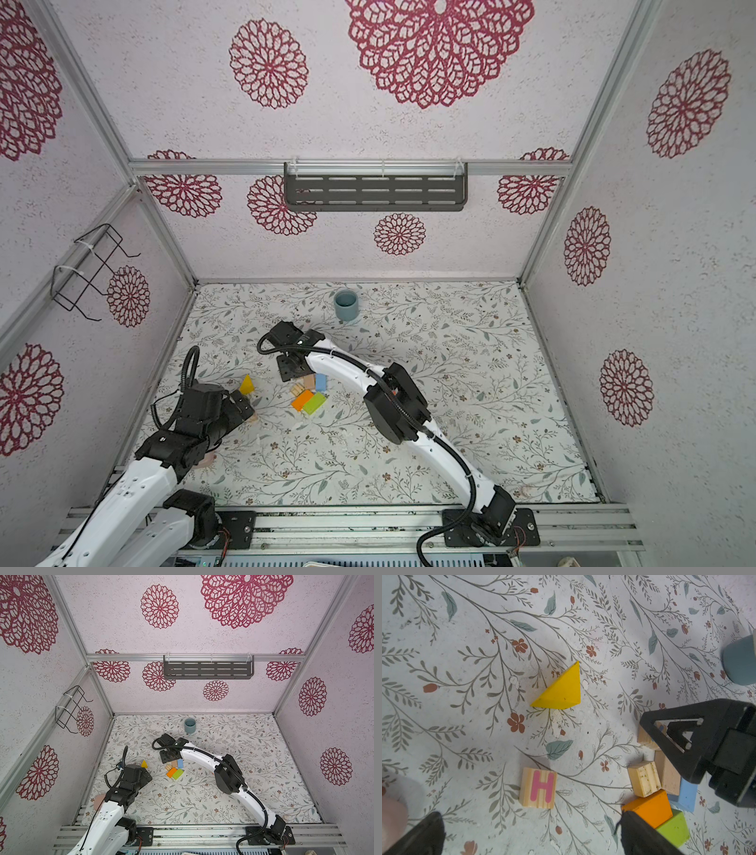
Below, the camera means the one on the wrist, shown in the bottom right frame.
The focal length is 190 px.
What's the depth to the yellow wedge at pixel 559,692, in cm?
17.0 cm, roughly.
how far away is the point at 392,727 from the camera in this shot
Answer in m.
It's about 0.122 m away.
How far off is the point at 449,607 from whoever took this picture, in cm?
15.8 cm, roughly.
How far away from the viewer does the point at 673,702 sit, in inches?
Maybe 11.9 in.
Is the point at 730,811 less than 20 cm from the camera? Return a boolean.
false
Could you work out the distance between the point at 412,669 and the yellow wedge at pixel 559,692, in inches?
It's about 4.9 in.
